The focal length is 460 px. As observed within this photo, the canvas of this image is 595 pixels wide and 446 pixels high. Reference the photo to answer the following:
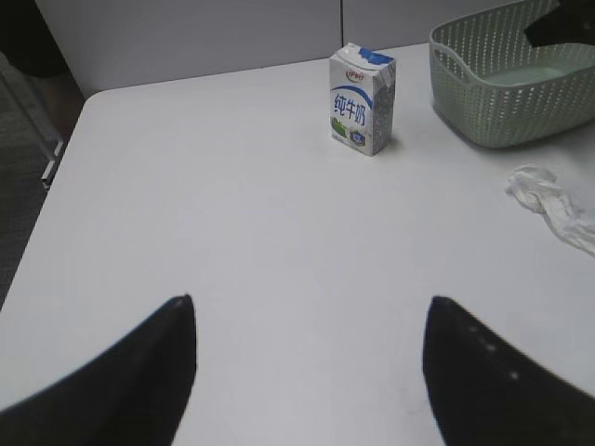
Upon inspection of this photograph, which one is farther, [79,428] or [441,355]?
[441,355]

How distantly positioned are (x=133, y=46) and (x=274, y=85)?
196 millimetres

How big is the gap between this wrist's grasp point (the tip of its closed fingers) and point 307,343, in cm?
25.7

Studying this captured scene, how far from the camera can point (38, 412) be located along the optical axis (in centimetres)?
6.9

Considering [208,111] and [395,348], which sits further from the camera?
[208,111]

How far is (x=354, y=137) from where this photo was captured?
1.679ft

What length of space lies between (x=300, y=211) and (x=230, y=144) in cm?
14.6

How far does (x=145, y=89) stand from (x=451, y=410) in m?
0.647

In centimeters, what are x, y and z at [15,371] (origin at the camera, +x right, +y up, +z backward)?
(-22.8, -13.2, -37.3)

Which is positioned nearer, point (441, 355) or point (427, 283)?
point (441, 355)

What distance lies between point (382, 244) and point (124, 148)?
1.126 feet

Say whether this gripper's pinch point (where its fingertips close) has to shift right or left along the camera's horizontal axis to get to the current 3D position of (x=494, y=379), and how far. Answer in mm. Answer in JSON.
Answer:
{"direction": "right", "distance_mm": 32}

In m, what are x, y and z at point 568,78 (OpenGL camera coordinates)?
(0.256, 0.122, -0.437)

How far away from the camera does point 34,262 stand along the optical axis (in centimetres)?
45.2

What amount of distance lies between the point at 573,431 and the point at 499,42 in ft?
1.978

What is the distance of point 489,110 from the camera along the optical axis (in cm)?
45.2

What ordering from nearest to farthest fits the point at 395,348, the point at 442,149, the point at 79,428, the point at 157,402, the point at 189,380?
the point at 79,428
the point at 157,402
the point at 189,380
the point at 395,348
the point at 442,149

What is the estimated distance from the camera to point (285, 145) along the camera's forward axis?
1.779ft

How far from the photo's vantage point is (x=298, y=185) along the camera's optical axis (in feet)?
1.618

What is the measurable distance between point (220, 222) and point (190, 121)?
0.192 meters

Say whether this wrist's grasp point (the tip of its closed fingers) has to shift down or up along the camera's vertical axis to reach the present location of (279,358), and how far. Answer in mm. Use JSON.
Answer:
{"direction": "down", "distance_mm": 86}

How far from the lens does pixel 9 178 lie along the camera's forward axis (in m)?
1.664

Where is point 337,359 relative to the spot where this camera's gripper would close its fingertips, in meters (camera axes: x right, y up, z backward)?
(0.029, -0.085, -0.234)

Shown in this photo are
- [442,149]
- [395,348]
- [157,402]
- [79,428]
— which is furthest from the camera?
[442,149]

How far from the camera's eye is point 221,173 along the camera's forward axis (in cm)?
51.8

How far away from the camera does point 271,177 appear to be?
0.506 meters

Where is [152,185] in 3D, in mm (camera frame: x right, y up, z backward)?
(-163, 25, -515)
